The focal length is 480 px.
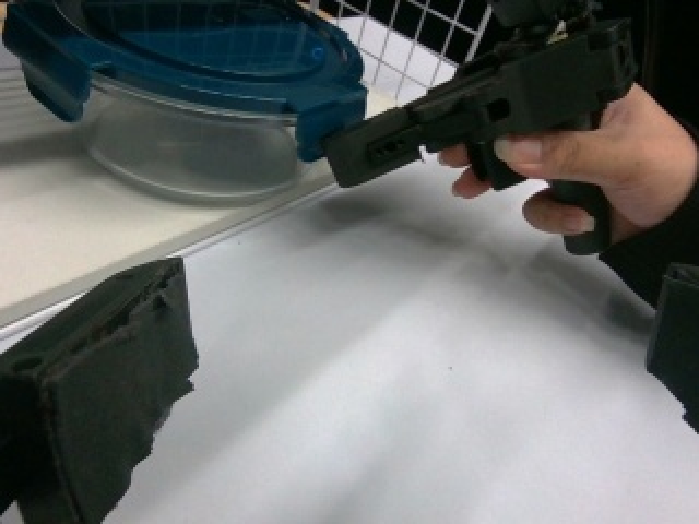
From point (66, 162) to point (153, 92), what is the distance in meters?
0.07

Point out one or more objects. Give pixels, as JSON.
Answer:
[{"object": "glass container", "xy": [184, 143]}]

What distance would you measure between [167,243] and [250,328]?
0.178ft

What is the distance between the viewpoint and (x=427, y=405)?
0.673 feet

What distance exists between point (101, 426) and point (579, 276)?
0.31m

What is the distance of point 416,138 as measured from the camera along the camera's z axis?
207 mm

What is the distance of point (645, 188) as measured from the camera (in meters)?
0.21

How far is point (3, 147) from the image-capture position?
9.03 inches

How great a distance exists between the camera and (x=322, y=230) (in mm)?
272

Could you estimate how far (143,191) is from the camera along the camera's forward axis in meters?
0.23

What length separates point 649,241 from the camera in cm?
22.9

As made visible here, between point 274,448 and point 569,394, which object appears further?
point 569,394

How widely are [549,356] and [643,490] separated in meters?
0.07

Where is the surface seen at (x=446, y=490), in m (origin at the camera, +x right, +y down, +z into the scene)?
(0.037, 0.088, 0.179)

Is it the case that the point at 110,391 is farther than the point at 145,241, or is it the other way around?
the point at 145,241

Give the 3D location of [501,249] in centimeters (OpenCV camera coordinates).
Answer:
(10.0, -0.8, 30.7)

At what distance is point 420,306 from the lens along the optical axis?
0.814 feet
